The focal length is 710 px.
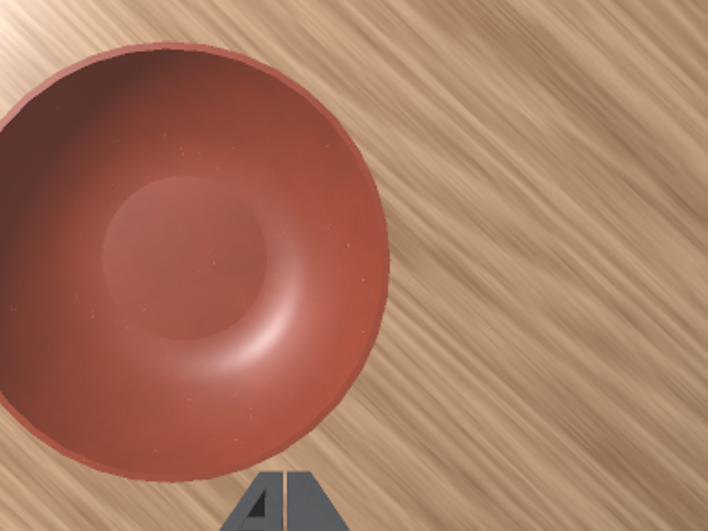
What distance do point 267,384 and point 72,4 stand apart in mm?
199

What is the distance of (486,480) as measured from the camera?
0.347 m

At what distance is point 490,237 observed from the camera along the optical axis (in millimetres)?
340

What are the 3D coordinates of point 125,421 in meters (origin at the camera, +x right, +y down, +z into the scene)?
(-0.100, 0.069, 0.304)

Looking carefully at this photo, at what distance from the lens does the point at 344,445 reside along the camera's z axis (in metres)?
0.340

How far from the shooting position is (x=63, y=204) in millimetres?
310

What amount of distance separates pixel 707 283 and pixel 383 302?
0.165 meters

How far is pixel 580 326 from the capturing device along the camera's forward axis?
1.137 ft

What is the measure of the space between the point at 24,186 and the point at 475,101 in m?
0.209

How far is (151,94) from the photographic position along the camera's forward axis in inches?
11.75

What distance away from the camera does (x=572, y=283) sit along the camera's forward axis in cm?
34.5

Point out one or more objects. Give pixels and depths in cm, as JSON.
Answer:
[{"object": "bowl", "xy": [170, 261], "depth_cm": 32.3}]

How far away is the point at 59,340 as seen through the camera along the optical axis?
1.011 ft

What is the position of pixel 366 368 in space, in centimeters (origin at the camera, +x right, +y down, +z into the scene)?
(0.6, 4.9, 33.9)

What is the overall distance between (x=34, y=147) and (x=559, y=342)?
10.06 inches
